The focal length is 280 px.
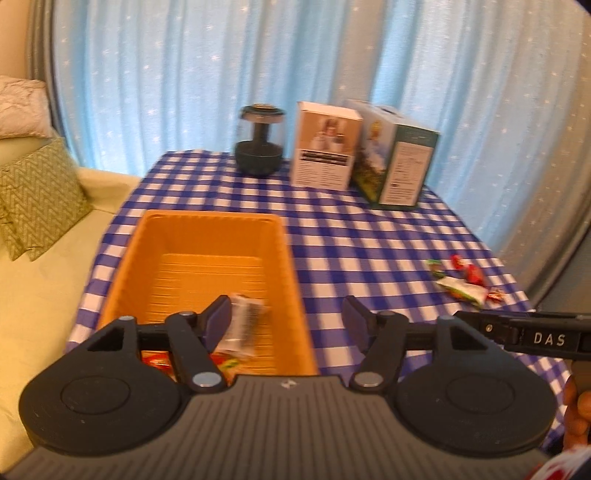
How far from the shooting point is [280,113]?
0.597 m

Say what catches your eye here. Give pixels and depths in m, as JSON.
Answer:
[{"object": "yellow-green candy", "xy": [225, 364], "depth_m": 0.273}, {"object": "white box", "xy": [325, 148], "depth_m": 0.594}, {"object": "dark jar", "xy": [260, 148], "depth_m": 0.639}, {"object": "green box", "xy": [399, 163], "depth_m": 0.539}, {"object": "orange tray", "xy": [211, 218], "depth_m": 0.394}, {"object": "dark silver packet", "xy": [242, 325], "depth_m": 0.305}]

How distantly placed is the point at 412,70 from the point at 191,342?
89.4 centimetres

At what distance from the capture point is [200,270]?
0.393 metres

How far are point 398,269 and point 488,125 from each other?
72.0 cm

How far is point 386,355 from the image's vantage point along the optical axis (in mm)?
70

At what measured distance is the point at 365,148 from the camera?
0.616 meters

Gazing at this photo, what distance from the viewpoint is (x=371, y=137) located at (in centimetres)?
58.2

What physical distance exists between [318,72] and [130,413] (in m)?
0.955

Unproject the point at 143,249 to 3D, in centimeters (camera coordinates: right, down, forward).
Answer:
(-19.7, 2.1, 33.8)

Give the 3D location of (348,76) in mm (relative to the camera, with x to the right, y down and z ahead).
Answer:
(170, -442, 674)

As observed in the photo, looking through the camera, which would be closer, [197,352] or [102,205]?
[197,352]

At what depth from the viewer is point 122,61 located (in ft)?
2.582

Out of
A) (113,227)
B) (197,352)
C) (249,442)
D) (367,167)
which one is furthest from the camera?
(367,167)

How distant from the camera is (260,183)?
2.079 feet

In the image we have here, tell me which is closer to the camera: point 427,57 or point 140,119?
point 427,57

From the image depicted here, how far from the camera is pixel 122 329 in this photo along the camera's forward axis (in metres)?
0.079

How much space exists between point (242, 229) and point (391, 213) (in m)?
0.360
